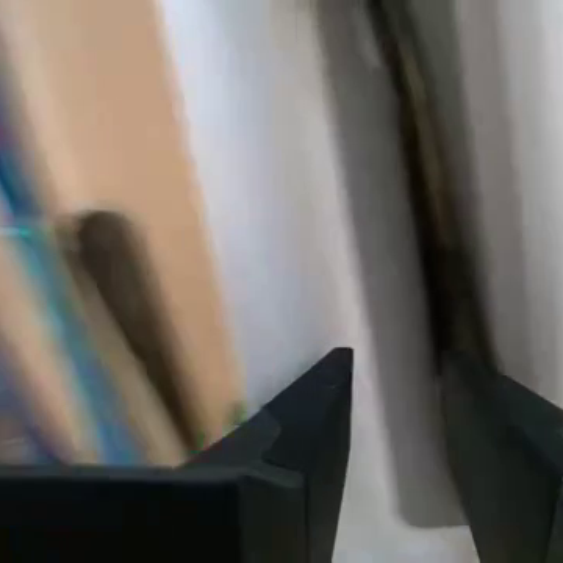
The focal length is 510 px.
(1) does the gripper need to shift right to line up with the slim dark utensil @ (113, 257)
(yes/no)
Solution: No.
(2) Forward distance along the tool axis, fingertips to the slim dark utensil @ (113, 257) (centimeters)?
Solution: Looking down the gripper's axis, the fingertips are behind the slim dark utensil @ (113, 257) by 3.7 centimeters.
